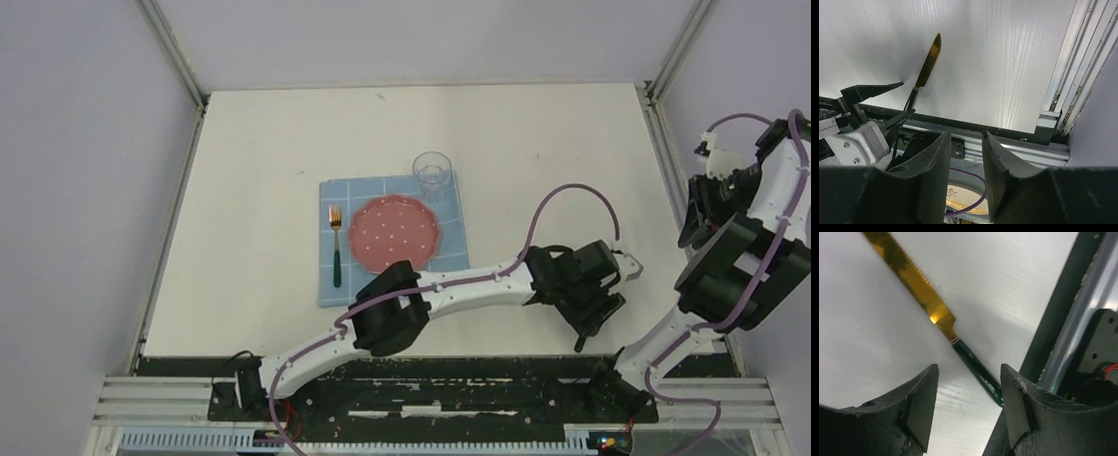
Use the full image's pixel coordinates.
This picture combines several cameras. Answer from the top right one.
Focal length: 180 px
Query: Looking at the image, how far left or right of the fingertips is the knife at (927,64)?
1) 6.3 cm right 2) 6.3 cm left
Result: 2
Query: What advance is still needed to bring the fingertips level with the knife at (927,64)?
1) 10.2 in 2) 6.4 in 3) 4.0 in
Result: 2
